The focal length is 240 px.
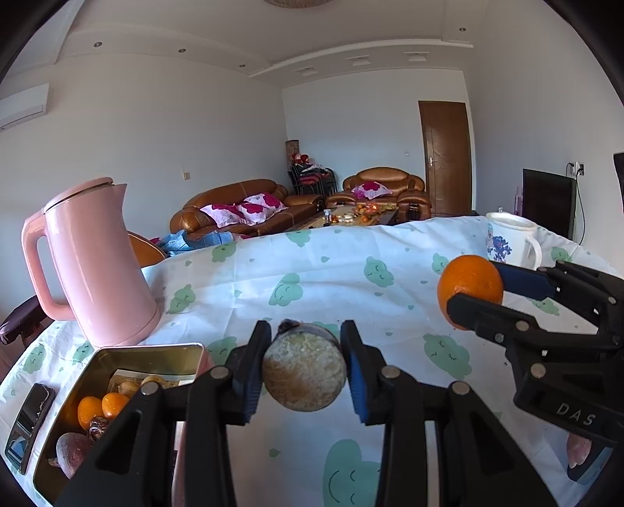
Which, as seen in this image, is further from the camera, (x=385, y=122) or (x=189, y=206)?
(x=385, y=122)

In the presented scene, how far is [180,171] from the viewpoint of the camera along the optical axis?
94.89 inches

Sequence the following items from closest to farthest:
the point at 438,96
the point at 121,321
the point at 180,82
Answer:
the point at 121,321
the point at 180,82
the point at 438,96

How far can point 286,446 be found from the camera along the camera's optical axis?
13.8 centimetres

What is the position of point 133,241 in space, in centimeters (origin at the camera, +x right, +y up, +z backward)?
(-92.5, 13.6, -104.2)

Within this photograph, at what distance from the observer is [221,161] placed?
9.717ft

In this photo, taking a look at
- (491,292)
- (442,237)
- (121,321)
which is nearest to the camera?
(491,292)

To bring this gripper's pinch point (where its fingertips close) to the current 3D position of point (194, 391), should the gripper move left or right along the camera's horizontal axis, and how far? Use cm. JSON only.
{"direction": "left", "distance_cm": 3.7}

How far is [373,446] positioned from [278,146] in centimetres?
463.6

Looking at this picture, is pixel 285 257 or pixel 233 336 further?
pixel 285 257

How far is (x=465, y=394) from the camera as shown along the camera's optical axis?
0.059 meters

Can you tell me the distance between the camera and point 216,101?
2.651m

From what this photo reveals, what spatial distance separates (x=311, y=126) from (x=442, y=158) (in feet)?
8.171

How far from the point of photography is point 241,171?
3.316 m

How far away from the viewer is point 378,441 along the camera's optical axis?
0.132 meters

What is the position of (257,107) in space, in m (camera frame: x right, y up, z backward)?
(-0.824, 2.769, -3.418)

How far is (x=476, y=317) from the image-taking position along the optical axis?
0.318 ft

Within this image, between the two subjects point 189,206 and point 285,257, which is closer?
point 285,257

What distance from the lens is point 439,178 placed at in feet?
11.455

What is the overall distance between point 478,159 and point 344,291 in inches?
167.07

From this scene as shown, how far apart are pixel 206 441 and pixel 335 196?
3.580 m

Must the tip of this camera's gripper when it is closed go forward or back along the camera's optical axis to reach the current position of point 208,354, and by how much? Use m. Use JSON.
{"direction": "forward", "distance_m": 0.056}

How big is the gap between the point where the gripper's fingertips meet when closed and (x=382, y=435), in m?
0.105

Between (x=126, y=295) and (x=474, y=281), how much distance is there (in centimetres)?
36.9

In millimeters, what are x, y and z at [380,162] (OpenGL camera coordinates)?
(1325, 1846, -3787)

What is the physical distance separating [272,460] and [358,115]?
15.047 ft

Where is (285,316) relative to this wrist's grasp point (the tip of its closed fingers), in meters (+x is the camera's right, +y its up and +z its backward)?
(-0.025, -0.028, -0.167)
